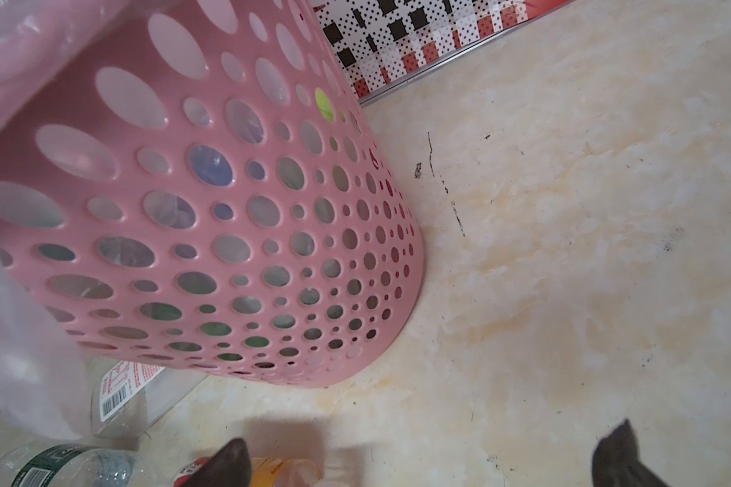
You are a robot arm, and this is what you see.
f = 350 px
The lateral offset of the pink bin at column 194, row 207 from the gripper fingertips is 8.3 cm left.
Counting only the direction the gripper points, the pink bin is ahead of the jaw tips by 6.1 cm.
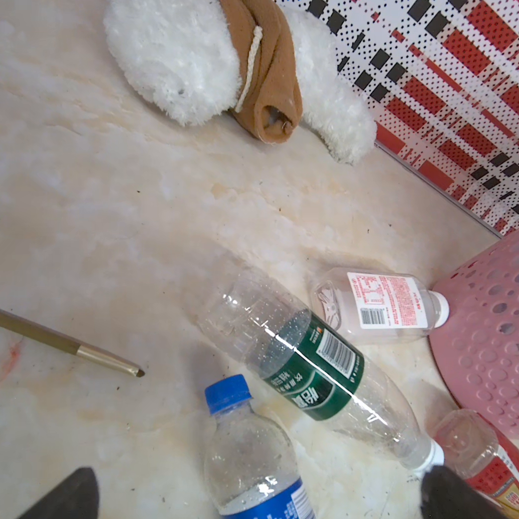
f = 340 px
The lateral offset of the blue cap at column 226, row 393 from the gripper fingertips is 2.2 cm left.
Counting only the direction the gripper points, the blue cap at column 226, row 393 is ahead of the jaw tips by 11.2 cm.
